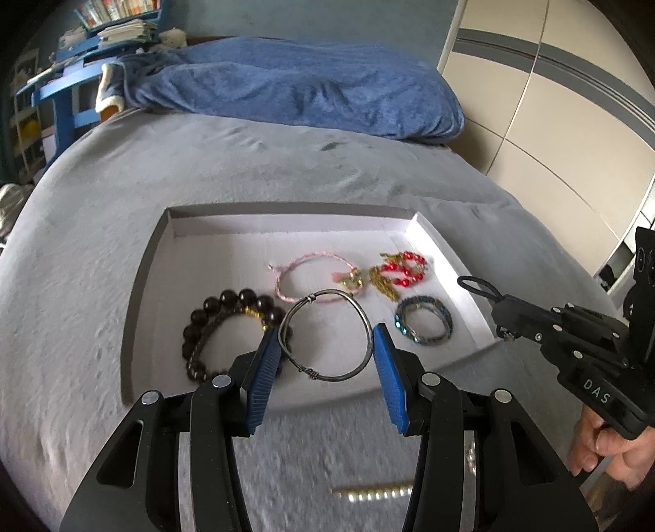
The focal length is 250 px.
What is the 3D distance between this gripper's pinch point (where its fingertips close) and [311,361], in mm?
52

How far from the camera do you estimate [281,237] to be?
0.257m

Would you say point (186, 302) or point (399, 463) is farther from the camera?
point (186, 302)

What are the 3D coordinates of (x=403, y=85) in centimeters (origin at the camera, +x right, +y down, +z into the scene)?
(28.5, -69.0, 72.6)

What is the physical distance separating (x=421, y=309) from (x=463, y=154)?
1.624 meters

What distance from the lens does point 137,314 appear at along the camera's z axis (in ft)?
0.439

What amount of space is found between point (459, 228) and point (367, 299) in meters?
0.269

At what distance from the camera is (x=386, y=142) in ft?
2.357

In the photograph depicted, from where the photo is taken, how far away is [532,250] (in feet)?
1.369

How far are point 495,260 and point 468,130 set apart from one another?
1466 mm

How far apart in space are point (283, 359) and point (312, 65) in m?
0.999

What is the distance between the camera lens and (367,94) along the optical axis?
746mm

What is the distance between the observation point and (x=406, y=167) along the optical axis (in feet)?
1.814

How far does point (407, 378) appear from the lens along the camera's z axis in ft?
0.259

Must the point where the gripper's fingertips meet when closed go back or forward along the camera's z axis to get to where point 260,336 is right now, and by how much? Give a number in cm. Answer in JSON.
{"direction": "forward", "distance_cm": 4.6}

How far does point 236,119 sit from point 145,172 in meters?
0.439

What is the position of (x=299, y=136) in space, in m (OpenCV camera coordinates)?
(-0.070, -0.338, 0.570)

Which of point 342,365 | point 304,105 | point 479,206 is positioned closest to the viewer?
point 342,365

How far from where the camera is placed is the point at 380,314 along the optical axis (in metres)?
0.216

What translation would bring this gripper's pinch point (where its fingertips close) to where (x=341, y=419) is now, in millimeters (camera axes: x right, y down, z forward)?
(9, 64, 15)

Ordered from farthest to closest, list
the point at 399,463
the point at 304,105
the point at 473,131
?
the point at 473,131 → the point at 304,105 → the point at 399,463

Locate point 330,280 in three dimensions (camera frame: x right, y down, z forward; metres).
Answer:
(0.003, 0.009, 0.232)

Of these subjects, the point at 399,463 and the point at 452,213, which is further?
the point at 452,213

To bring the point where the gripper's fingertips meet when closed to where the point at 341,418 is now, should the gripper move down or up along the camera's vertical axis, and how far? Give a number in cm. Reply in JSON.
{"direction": "down", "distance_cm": 6.3}

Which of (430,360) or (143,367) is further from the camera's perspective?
(430,360)

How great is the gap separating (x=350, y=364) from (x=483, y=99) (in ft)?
5.834

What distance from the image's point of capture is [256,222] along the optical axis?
24.7 cm
